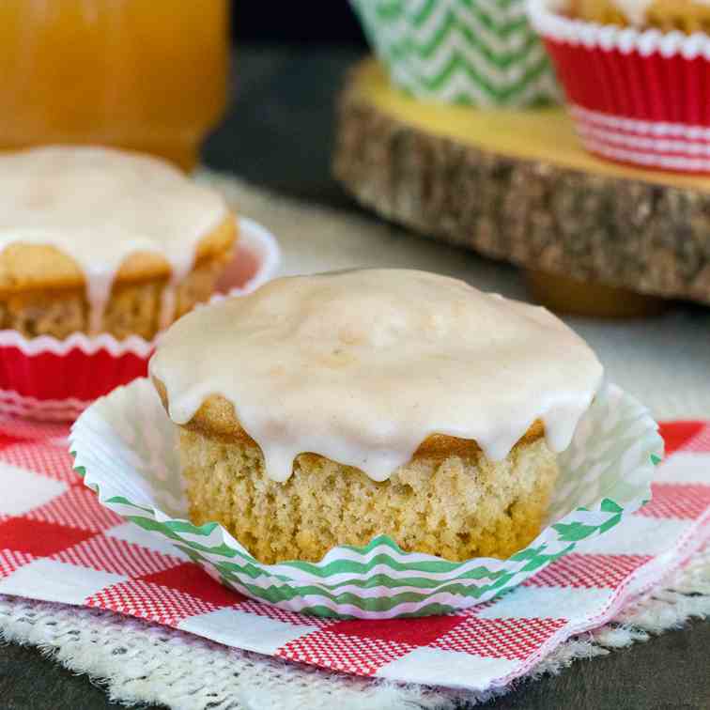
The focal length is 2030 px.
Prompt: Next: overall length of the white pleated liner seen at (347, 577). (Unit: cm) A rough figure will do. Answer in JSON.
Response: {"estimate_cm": 9}

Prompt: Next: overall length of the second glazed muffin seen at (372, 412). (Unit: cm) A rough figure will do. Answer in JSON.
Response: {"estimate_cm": 7}

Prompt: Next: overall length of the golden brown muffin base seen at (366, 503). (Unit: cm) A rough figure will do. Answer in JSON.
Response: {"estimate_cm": 6}

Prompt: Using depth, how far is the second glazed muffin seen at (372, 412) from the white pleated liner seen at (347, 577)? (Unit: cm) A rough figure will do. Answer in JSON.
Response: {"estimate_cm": 3}

